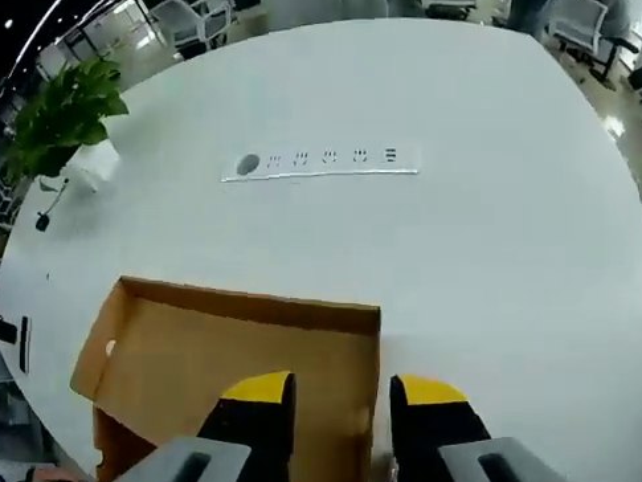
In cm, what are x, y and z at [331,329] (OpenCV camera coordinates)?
(1.0, 8.1, 24.8)

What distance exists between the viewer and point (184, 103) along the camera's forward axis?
64.5cm

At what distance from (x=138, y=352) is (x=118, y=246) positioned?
0.919 feet

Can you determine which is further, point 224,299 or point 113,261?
point 113,261

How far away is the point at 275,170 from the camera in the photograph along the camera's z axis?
1.408ft

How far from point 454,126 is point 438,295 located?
30.2 centimetres

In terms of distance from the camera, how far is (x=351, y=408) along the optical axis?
0.21m

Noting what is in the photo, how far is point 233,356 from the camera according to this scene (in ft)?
0.80

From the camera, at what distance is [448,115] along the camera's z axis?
0.43m

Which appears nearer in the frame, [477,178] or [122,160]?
[477,178]

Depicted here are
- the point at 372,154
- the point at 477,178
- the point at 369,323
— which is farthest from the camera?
the point at 372,154

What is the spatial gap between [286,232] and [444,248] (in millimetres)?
203

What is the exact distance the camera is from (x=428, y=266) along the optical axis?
0.31m

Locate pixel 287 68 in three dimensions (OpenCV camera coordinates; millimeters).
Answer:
(-87, -441, 612)

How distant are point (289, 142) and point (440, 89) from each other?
32.5cm

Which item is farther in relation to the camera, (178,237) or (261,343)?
(178,237)

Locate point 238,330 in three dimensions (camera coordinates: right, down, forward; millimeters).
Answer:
(-83, 89, 261)

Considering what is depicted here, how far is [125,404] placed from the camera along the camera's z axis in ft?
0.71

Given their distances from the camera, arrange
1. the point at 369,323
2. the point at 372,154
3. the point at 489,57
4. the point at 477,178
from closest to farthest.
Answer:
the point at 369,323
the point at 477,178
the point at 372,154
the point at 489,57

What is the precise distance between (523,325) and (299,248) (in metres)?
0.29

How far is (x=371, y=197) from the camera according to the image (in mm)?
370

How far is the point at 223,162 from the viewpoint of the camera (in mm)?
469

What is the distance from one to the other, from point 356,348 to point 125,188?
0.60 metres
